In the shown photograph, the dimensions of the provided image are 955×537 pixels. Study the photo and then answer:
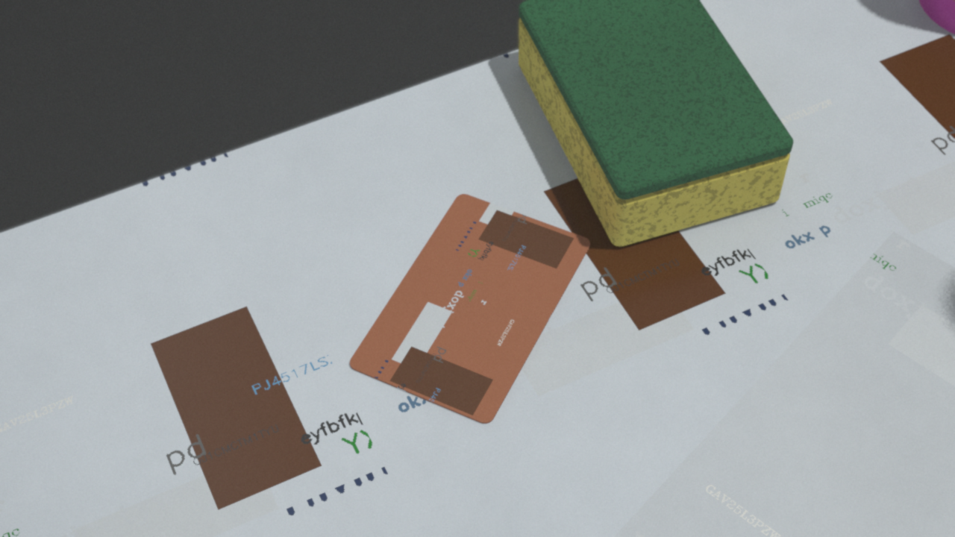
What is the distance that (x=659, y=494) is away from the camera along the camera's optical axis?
0.416 metres

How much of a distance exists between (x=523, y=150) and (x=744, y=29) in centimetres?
11.4

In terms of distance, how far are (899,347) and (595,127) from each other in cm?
12.9

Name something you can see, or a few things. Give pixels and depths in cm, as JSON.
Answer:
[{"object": "card", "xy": [471, 307], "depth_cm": 46.1}]

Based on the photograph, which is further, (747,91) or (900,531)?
(747,91)

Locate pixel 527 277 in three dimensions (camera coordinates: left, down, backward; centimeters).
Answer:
(-1.8, 0.3, -46.8)

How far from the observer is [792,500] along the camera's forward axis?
414mm

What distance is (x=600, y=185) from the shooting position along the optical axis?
0.469 m

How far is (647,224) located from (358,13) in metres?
1.086

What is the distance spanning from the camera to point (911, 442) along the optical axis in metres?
0.426

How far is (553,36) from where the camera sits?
0.497m

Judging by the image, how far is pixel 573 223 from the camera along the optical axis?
0.484m

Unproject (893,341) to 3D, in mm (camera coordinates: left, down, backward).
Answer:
(-142, 25, -450)

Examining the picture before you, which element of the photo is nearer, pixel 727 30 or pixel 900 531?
pixel 900 531

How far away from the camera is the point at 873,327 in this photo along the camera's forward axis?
0.453 meters

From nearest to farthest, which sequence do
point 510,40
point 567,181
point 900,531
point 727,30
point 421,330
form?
point 900,531 → point 421,330 → point 567,181 → point 727,30 → point 510,40

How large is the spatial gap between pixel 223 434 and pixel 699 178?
18.4 centimetres

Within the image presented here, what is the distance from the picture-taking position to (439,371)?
17.52 inches
